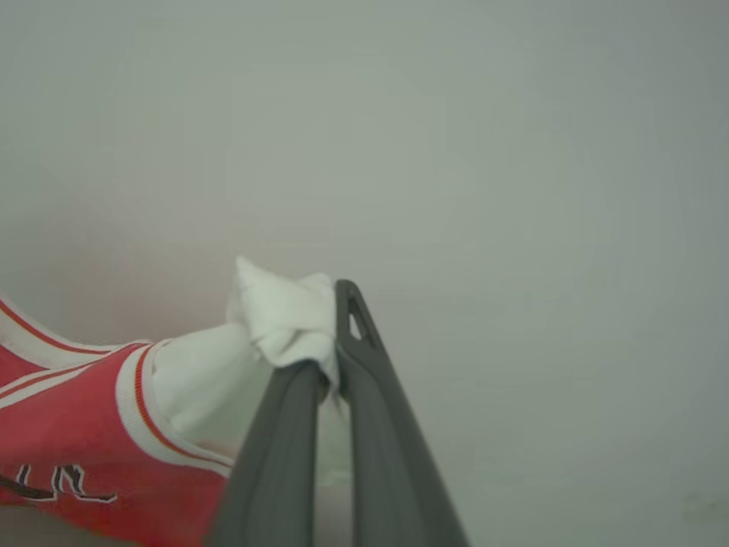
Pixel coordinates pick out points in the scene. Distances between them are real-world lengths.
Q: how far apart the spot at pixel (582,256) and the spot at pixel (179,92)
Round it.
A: 34 cm
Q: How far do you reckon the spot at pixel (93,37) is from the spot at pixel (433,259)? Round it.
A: 32 cm
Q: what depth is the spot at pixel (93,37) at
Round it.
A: 25 cm
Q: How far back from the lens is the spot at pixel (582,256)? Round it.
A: 30 cm
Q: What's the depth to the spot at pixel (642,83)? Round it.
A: 25 cm
